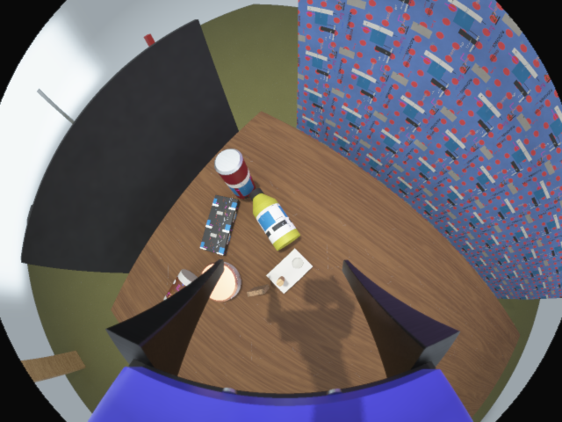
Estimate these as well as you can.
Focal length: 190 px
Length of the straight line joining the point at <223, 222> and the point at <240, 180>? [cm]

11

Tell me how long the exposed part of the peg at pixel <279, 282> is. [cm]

7

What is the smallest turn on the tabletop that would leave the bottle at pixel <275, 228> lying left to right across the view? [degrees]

56

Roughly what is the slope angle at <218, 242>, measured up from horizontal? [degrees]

0

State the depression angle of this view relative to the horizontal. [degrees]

74

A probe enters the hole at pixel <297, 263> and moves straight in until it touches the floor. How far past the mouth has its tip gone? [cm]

1

